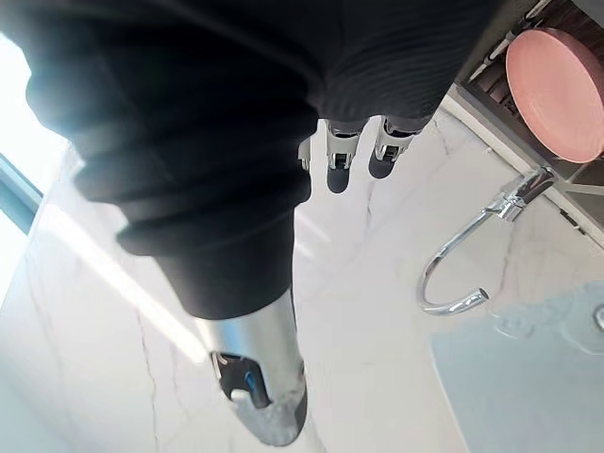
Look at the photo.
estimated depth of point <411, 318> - 593 mm
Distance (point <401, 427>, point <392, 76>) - 712 mm
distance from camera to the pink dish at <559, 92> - 365 mm
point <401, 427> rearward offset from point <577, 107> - 249 mm
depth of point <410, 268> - 595 mm
